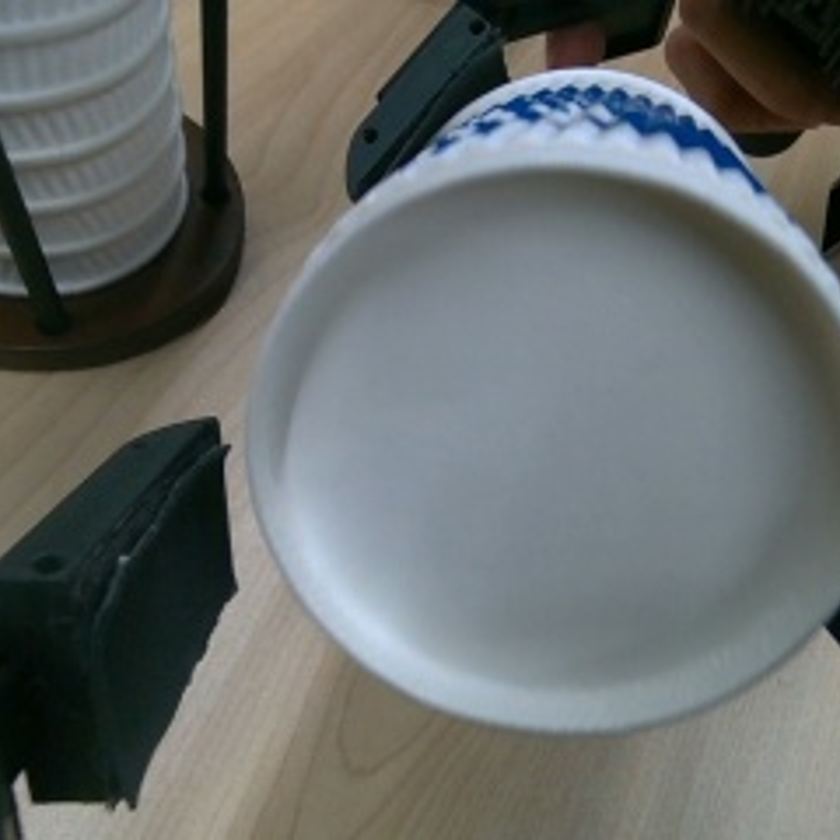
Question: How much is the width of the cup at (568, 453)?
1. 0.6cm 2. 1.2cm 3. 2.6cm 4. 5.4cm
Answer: 4. 5.4cm

